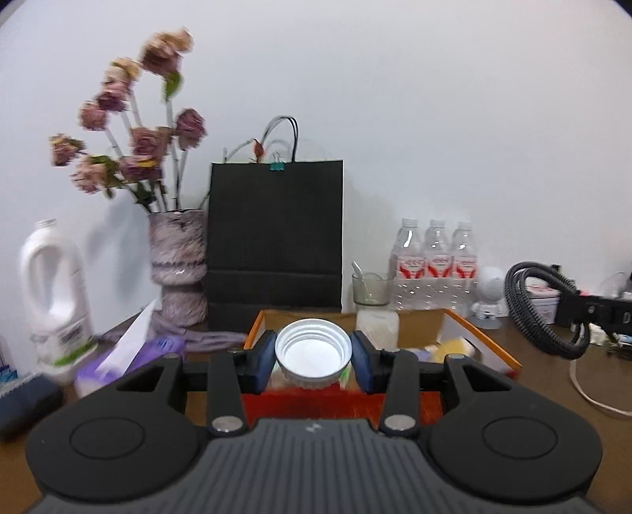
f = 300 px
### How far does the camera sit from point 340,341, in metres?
Approx. 0.138 m

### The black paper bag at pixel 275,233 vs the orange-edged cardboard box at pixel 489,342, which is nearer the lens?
The orange-edged cardboard box

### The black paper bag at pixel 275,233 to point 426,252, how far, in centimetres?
Approx. 30.8 cm

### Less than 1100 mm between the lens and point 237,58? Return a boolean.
True

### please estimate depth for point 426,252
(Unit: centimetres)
Approx. 57.8 cm

